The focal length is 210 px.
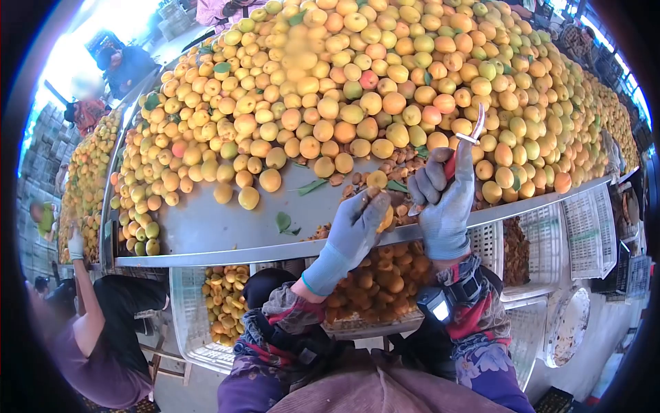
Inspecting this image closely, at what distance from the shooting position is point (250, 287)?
0.328m

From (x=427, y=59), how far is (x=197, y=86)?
1.795ft

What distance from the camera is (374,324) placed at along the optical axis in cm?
50.6

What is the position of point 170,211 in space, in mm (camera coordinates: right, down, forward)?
(-465, 7, 445)

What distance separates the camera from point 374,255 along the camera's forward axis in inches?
22.27

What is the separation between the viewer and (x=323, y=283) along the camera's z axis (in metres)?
0.251

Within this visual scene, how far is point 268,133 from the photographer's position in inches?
16.02

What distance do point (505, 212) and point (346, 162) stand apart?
1.119 feet

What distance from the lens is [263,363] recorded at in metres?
0.216

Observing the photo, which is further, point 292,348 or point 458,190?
point 292,348

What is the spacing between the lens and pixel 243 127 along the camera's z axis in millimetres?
397

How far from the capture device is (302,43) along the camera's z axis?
358 mm

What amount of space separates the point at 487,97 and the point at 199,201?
2.322 feet

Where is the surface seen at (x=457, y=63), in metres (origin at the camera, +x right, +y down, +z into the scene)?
(0.250, -0.308, 0.316)

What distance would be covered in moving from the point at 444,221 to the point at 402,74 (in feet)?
1.117

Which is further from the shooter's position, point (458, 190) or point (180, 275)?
point (180, 275)

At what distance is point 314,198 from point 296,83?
0.273 metres

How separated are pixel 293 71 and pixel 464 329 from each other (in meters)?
0.602

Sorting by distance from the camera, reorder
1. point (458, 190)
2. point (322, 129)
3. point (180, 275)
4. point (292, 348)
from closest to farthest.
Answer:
point (458, 190) → point (292, 348) → point (322, 129) → point (180, 275)

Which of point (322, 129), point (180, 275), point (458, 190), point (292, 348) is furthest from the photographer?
point (180, 275)

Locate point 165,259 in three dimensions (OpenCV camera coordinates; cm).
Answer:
(-38.7, 11.4, 34.3)

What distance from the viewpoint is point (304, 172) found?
1.410 feet
